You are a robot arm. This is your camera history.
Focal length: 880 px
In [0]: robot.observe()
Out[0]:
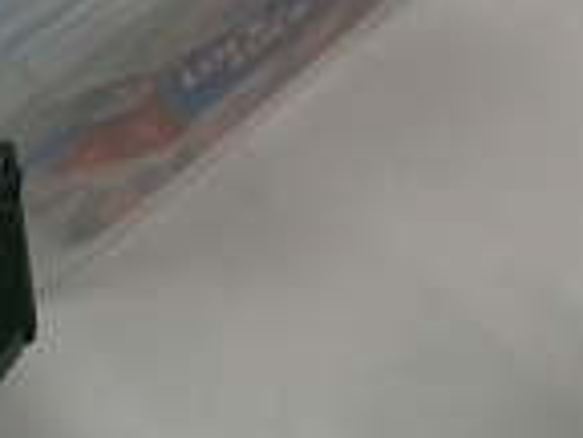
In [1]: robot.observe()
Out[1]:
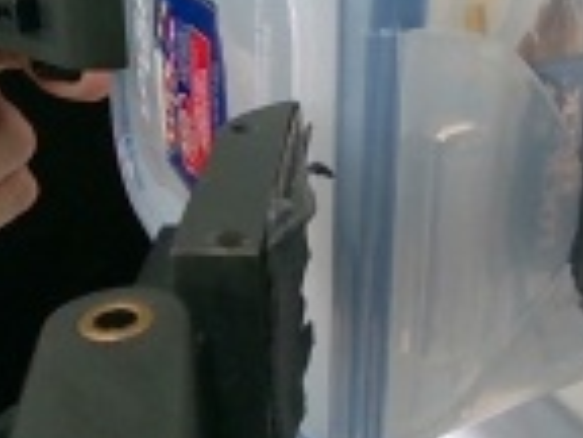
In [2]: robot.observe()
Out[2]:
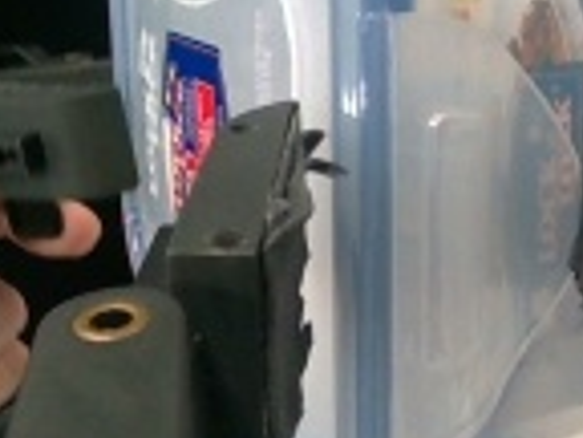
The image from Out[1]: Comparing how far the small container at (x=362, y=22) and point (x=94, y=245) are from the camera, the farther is point (x=94, y=245).
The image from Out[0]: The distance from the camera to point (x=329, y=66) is 170 mm.
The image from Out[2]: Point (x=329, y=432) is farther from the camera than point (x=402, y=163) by 23 mm.
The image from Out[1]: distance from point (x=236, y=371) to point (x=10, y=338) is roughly 1403 mm
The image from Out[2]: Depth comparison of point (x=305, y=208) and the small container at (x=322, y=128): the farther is the small container at (x=322, y=128).
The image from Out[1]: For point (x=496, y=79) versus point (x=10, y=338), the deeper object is point (x=10, y=338).
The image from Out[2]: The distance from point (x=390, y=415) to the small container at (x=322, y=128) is 39 mm.
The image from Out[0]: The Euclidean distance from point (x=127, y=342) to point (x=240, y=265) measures 22 mm.
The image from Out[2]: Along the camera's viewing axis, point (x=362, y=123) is 99 mm out.
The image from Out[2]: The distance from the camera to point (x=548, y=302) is 130 mm.
